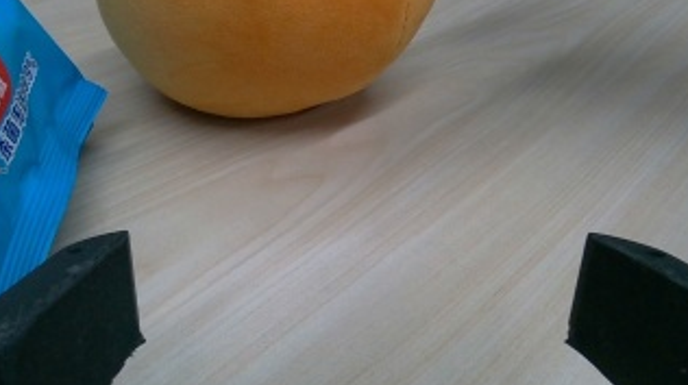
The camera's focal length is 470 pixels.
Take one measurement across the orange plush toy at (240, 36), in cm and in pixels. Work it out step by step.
True span ≈ 12.4 cm
Edges: (112, 36), (412, 36)
Span in pixels = 412 − 112 = 300 px
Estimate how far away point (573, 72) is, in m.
0.289
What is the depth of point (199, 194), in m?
0.191
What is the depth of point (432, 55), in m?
0.293
